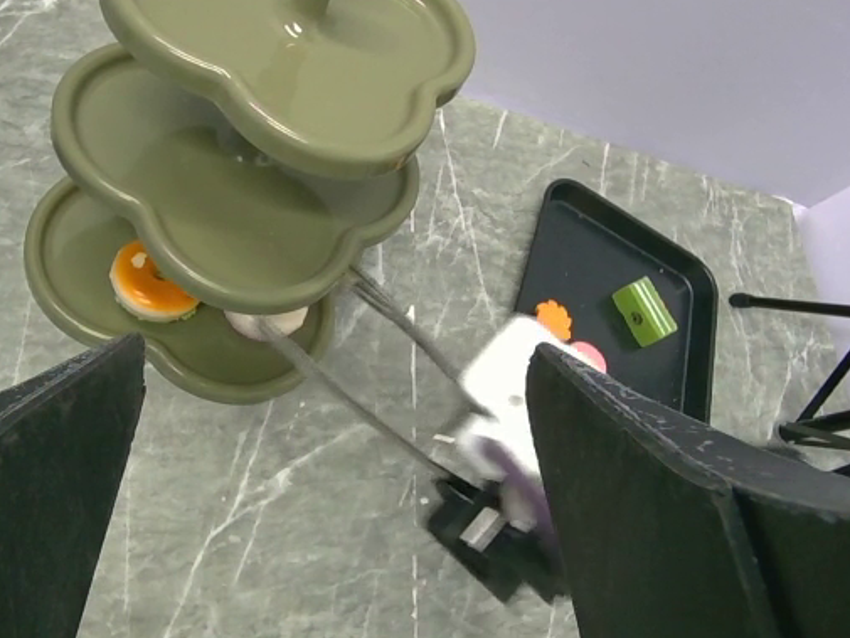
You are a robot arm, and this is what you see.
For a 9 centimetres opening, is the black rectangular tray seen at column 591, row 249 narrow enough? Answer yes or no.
No
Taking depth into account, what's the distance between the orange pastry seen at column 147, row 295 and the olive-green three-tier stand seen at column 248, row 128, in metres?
About 0.229 metres.
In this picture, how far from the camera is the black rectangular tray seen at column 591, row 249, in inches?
Maybe 28.9 inches.
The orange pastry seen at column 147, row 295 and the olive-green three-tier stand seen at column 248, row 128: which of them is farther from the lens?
I'd go with the orange pastry.
